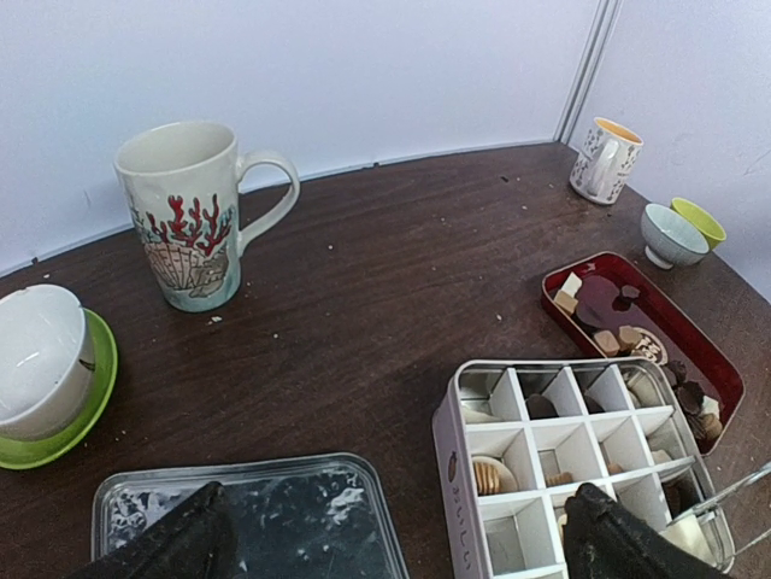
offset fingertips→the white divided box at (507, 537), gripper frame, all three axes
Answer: 7.0 cm to the right / 14.3 cm down / 8.0 cm forward
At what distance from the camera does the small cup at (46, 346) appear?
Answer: 23.1 cm
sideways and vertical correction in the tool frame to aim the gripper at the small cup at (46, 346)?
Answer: 27.3 cm to the left / 4.0 cm down
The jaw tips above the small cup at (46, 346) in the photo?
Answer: no
